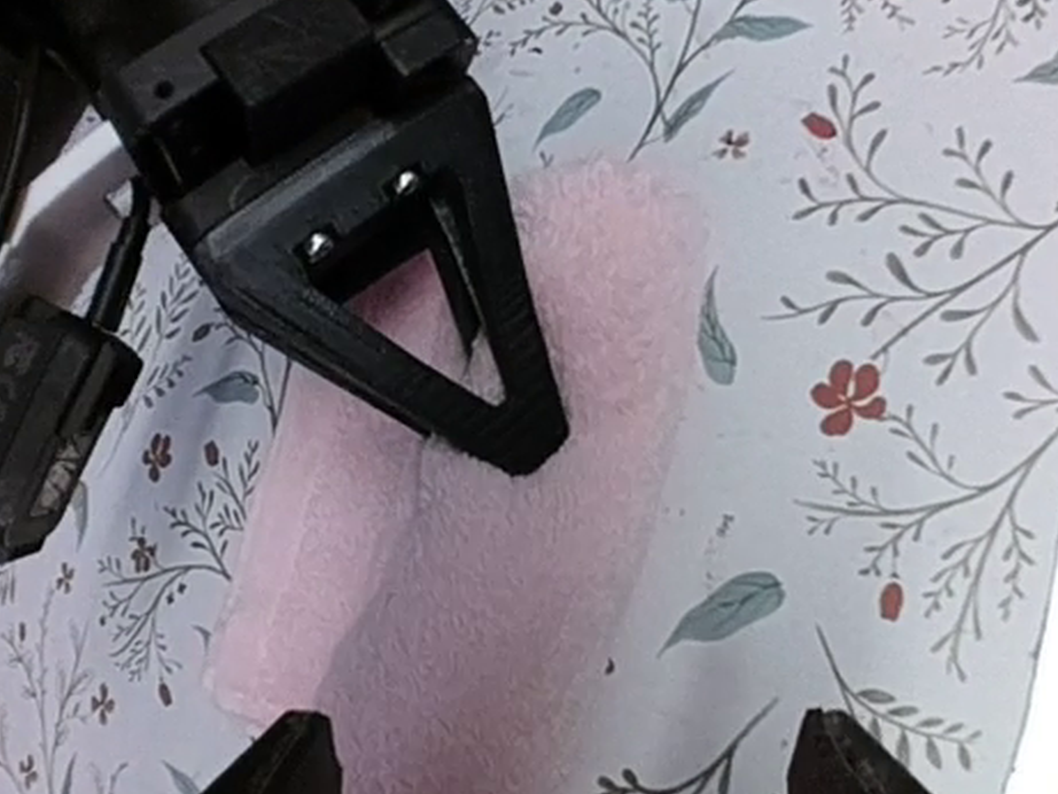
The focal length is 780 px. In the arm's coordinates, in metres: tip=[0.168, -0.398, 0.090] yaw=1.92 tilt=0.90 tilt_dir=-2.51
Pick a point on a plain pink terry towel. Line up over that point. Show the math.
Plain pink terry towel: at (423, 597)
Where the gripper would land: (686, 720)
Error right in the image: about -0.068 m
Error up in the image: about 0.031 m
Image right, in the arm's axes = (cos(yaw), sin(yaw)) = (cos(1.92), sin(1.92)) = (-0.342, 0.940)
Image up, in the arm's axes = (-sin(yaw), cos(yaw)) = (-0.940, -0.342)
Move = error right * image right + error up * image up = -0.068 * (-0.342, 0.940) + 0.031 * (-0.940, -0.342) = (-0.006, -0.075) m
New position = tip + move = (0.168, -0.398) + (-0.006, -0.075) = (0.162, -0.473) m
Length of the move = sqrt((-0.006)^2 + (-0.075)^2) = 0.075 m
Lined up already (within 0.02 m)? 0.075 >= 0.02, so no
